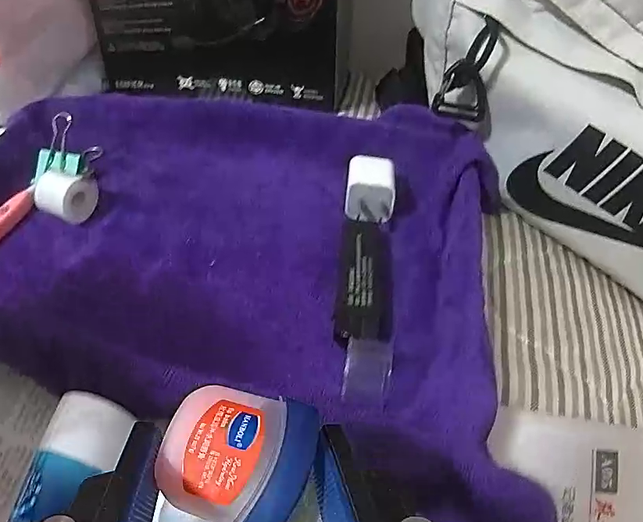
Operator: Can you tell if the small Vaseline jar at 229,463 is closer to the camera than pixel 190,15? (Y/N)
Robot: Y
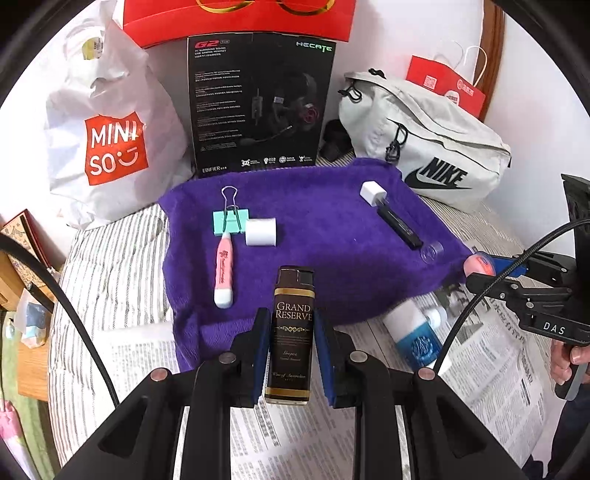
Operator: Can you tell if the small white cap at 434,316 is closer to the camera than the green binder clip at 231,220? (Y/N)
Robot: Y
